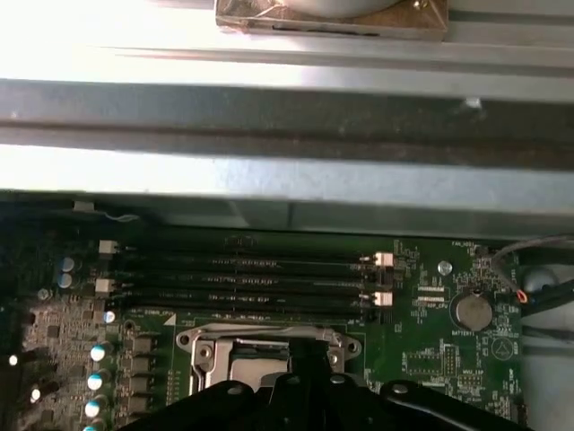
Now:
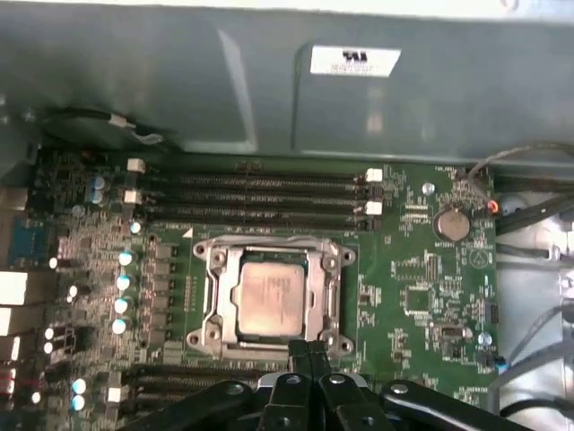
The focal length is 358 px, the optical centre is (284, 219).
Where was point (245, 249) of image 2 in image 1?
[235, 341]
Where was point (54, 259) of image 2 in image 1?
[15, 356]
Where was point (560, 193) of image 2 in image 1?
out of view
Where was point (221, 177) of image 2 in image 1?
[209, 255]
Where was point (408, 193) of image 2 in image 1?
[421, 273]
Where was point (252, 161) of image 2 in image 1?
[244, 236]
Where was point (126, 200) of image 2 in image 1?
[98, 289]
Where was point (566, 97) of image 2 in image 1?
out of view
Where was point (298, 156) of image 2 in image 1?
[296, 231]
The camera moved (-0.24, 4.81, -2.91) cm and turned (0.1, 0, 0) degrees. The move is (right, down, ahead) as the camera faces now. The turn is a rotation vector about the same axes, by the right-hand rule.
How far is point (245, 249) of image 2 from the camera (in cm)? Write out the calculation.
Match in image 1: (235, 341)
Lens distortion: small
Without the rotation = (235, 341) rotated by (-0.1, 0, 0) degrees = (235, 342)
Parallax in y = 342 - 249 = 93 px
Pixels from centre = 342 - 219 = 123 px
Depth = (focal length × move down - pixels from centre × move ahead) / parallax = (358 × 4.81 - 123 × (-2.91)) / 93 = (1721.98 - (-357.93)) / 93 = 2079.91 / 93 = 22.4 cm
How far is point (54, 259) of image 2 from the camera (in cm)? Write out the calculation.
Match in image 1: (15, 356)
Lens distortion: small
Without the rotation = (15, 356) rotated by (-0.1, 0, 0) degrees = (15, 357)
Parallax in y = 357 - 259 = 98 px
Pixels from centre = 357 - 219 = 138 px
Depth = (focal length × move down - pixels from centre × move ahead) / parallax = (358 × 4.81 - 138 × (-2.91)) / 98 = (1721.98 - (-401.58)) / 98 = 2123.56 / 98 = 21.7 cm
